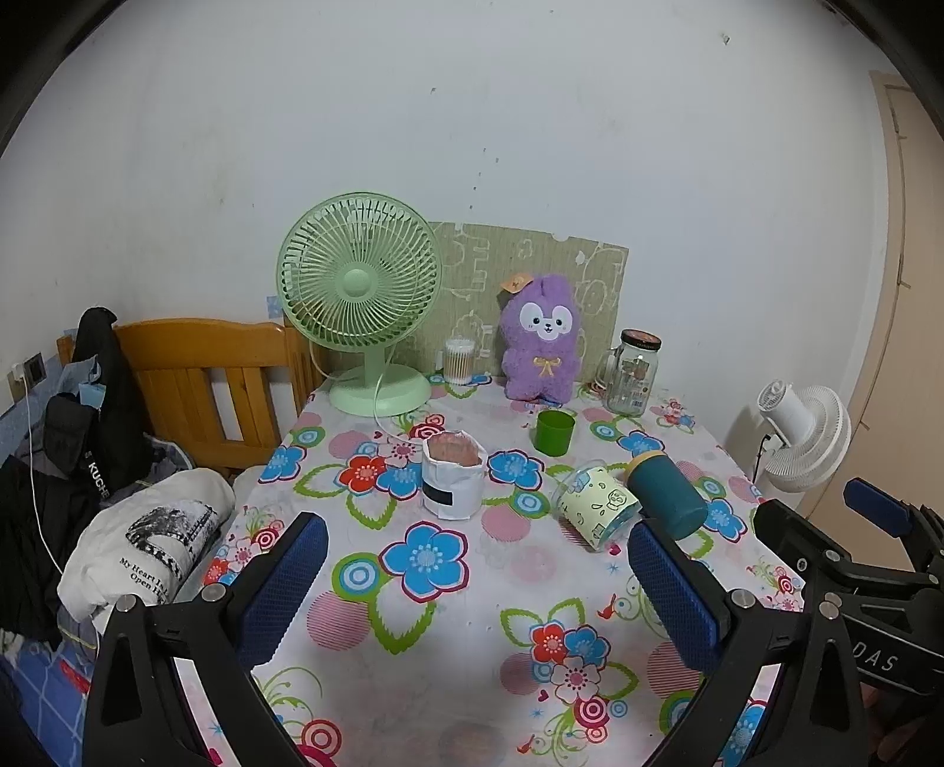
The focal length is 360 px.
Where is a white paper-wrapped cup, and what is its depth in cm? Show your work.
Position in the image: (454, 488)
Opposite edges: (421, 474), (484, 476)
Apparent size = sqrt((484 - 421)^2 + (476 - 474)^2) = 63 px
True size: about 6.3 cm
Distance from the camera = focal length * true size / apparent size = 360 * 6.3 / 63 = 36.0 cm
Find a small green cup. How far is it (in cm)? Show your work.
Position in the image: (555, 427)
Opposite edges: (535, 427), (570, 437)
Apparent size = sqrt((570 - 535)^2 + (437 - 427)^2) = 36 px
True size: about 5.0 cm
Distance from the camera = focal length * true size / apparent size = 360 * 5.0 / 36 = 50.0 cm
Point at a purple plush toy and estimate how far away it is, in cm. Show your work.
Position in the image: (538, 323)
Opposite edges: (505, 339), (576, 339)
Apparent size = 576 - 505 = 71 px
True size: about 12.4 cm
Distance from the camera = focal length * true size / apparent size = 360 * 12.4 / 71 = 62.9 cm
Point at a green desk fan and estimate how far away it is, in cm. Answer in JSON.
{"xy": [359, 272], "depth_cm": 39.5}
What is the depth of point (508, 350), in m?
0.624
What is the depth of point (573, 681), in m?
0.220
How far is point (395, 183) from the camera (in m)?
0.526
